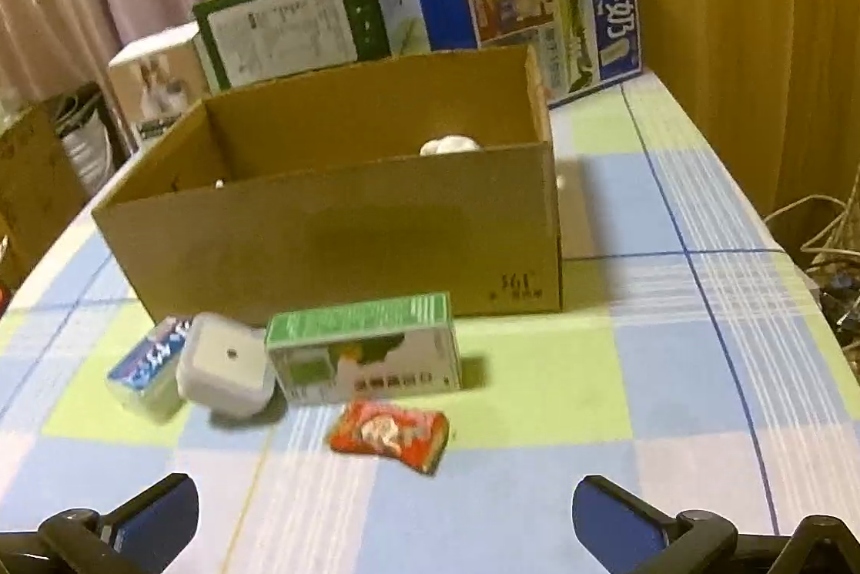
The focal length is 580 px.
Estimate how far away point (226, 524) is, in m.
0.323
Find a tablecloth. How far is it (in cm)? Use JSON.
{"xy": [540, 485], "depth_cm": 30.0}
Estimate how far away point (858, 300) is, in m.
0.668
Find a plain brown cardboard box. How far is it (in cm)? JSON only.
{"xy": [357, 238], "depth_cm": 37.4}
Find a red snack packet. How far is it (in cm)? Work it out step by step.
Position in the image: (390, 433)
Endpoints: (382, 457), (396, 404)
Size in the image = sqrt((396 - 382)^2 + (457 - 404)^2) = 55 px
Physical size: about 3.3 cm
Depth = focal length * physical size / size in the image = 580 * 3.3 / 55 = 34.8 cm
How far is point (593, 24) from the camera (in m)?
0.596
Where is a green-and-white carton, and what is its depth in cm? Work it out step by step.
Position in the image: (364, 349)
Endpoints: (270, 363), (456, 339)
Size in the image = sqrt((456 - 270)^2 + (363 - 339)^2) = 188 px
Physical size: about 11.6 cm
Depth = focal length * physical size / size in the image = 580 * 11.6 / 188 = 35.8 cm
